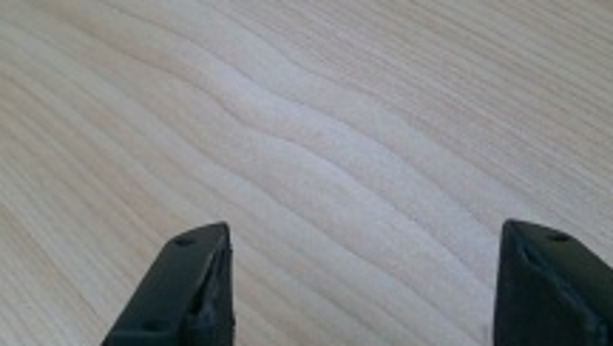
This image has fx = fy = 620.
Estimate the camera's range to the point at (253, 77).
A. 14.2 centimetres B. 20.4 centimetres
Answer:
B. 20.4 centimetres
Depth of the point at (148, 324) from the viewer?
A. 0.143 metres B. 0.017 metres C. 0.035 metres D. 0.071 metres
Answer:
D. 0.071 metres
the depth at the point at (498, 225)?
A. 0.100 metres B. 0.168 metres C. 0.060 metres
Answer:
B. 0.168 metres
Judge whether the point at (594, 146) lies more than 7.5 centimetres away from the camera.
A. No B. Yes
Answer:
B. Yes
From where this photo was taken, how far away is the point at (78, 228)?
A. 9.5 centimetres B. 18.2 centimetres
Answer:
B. 18.2 centimetres
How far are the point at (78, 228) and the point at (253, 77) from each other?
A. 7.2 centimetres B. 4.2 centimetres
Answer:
A. 7.2 centimetres
